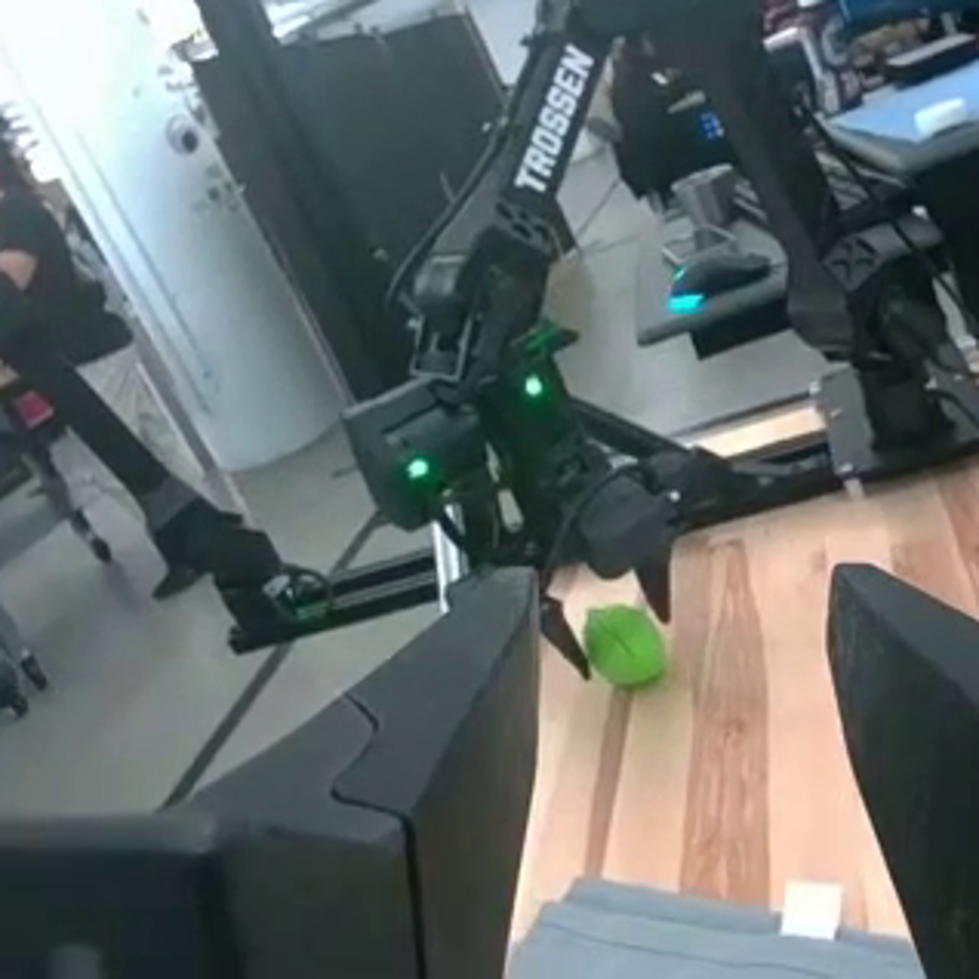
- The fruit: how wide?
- About 5.4 centimeters, judging by the image.
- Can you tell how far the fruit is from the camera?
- Estimated at 63.8 centimeters.
